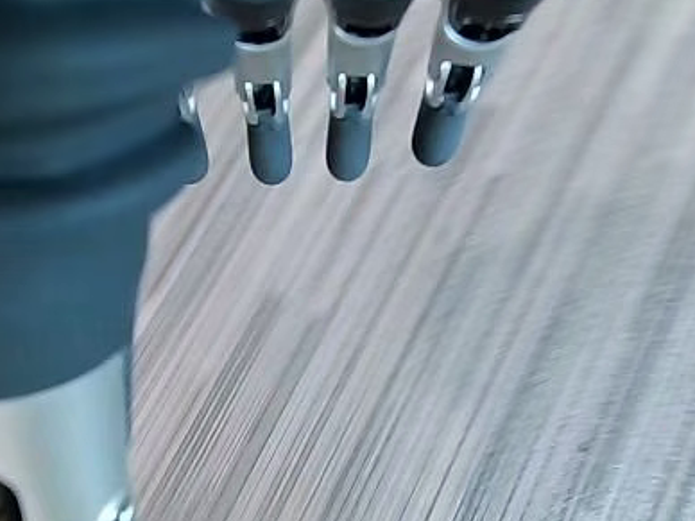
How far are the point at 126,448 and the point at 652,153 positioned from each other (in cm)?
75.3

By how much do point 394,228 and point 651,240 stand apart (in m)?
0.265

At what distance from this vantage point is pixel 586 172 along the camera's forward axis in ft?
2.364

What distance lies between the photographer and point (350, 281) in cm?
69.0

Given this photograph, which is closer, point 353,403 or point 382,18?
point 382,18

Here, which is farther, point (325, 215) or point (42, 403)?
point (325, 215)

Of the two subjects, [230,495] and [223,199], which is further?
[223,199]

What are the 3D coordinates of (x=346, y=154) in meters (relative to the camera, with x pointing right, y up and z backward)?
(-0.001, 0.040, -0.221)

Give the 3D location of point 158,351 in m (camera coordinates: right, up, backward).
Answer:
(-0.234, -0.114, -0.673)

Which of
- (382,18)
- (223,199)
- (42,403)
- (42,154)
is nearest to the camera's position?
(42,154)

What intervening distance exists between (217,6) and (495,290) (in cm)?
58.7

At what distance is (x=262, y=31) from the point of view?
0.485 feet

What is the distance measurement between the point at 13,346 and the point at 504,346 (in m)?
0.618

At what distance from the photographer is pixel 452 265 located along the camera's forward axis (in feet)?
2.265

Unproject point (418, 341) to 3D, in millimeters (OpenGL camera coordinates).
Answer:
(77, -91, -660)

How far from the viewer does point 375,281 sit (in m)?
0.688

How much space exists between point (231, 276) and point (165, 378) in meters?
0.152

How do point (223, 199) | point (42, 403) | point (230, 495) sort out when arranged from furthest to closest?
point (223, 199) > point (230, 495) > point (42, 403)

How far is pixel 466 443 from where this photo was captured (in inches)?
24.40

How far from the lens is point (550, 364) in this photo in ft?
2.115

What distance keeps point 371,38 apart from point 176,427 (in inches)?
23.28

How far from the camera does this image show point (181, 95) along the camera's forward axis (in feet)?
0.204

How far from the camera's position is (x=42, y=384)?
0.268 ft
